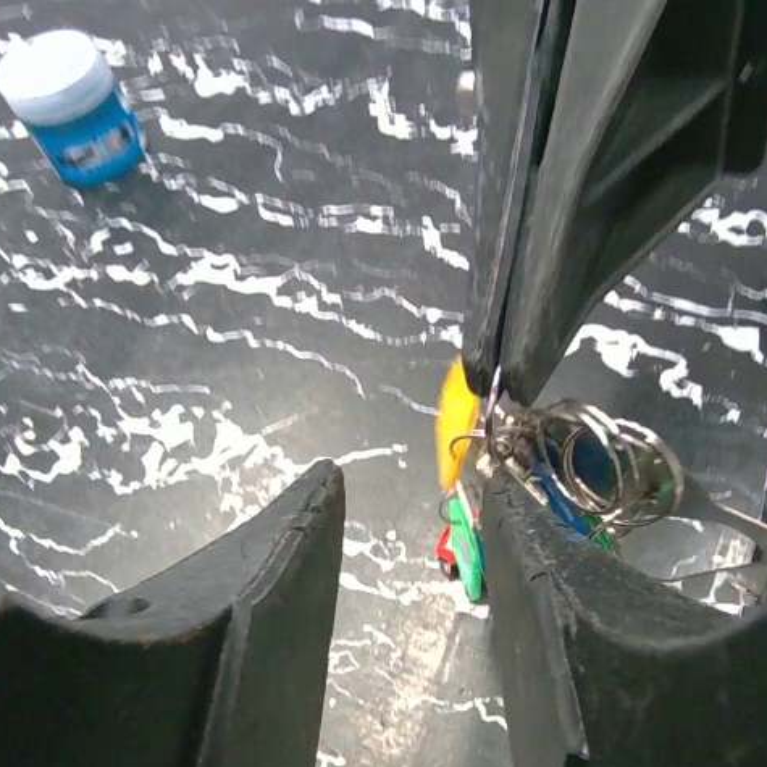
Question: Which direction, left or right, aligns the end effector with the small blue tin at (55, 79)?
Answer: Left.

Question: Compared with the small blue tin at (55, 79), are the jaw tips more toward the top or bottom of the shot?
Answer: The jaw tips are closer to the bottom edge than the small blue tin at (55, 79).

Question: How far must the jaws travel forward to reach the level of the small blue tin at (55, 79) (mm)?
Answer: 321 millimeters in the pointing direction.

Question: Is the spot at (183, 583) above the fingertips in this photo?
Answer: No.

